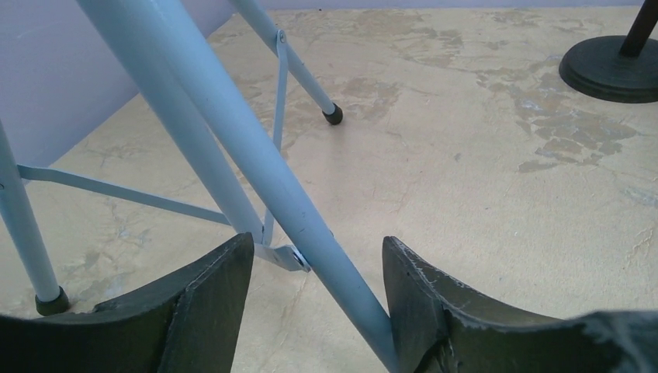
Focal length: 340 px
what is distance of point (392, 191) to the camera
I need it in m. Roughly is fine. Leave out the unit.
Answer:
0.30
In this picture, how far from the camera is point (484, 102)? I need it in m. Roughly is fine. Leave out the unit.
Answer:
0.36
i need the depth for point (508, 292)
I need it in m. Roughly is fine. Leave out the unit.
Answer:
0.23
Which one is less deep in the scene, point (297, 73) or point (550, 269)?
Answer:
point (550, 269)
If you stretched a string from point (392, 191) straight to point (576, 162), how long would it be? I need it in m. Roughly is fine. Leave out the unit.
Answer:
0.16
